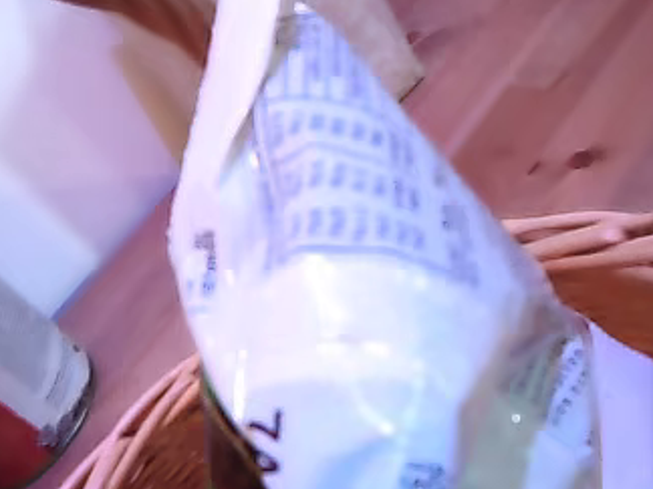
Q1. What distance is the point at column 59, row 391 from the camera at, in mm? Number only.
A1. 446

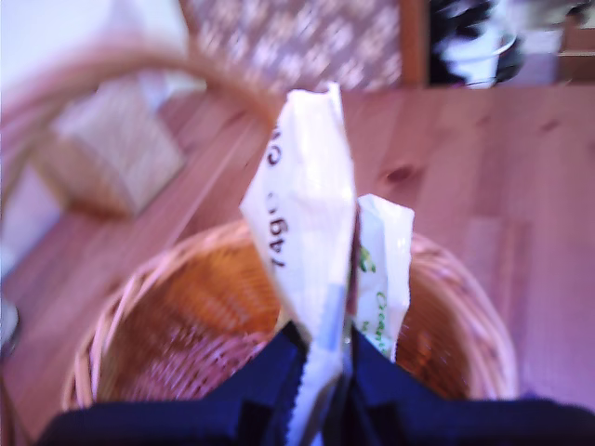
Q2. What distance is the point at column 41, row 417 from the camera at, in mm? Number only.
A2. 336

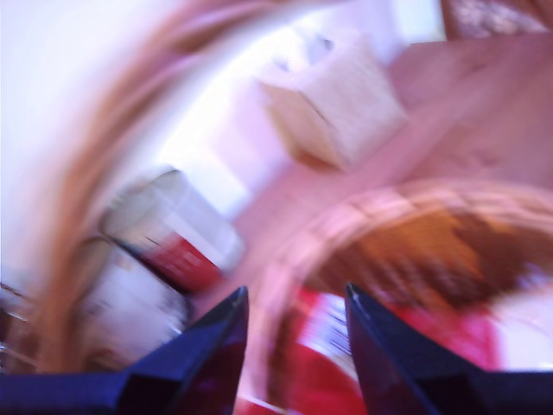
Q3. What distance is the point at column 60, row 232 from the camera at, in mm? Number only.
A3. 421

